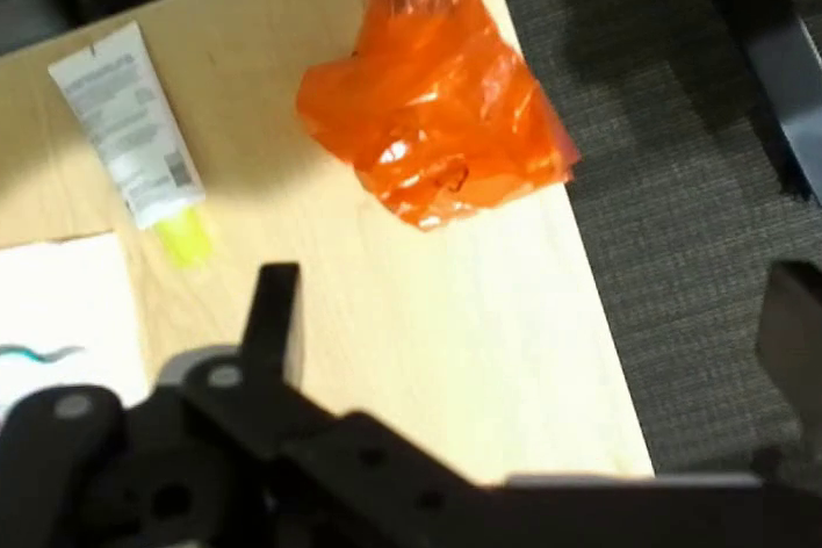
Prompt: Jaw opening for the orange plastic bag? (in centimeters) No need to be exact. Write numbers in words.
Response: Twelve centimetres.

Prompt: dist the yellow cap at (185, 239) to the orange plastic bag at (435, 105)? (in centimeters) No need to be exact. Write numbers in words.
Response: Fifteen centimetres.

